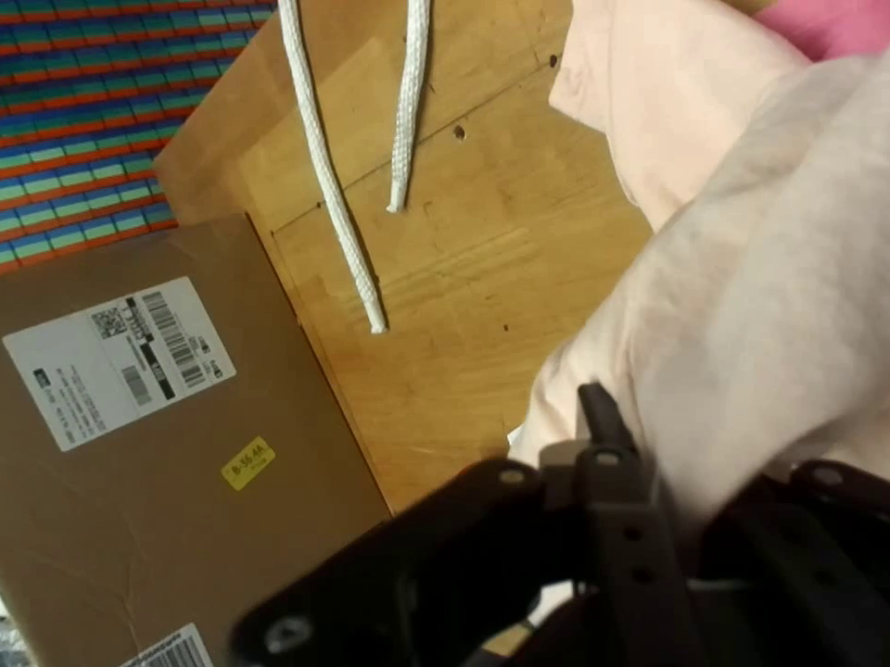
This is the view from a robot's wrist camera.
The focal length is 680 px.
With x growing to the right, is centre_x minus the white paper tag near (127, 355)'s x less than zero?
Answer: no
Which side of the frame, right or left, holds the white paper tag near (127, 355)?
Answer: left
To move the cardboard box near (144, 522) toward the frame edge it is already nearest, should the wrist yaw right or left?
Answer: right
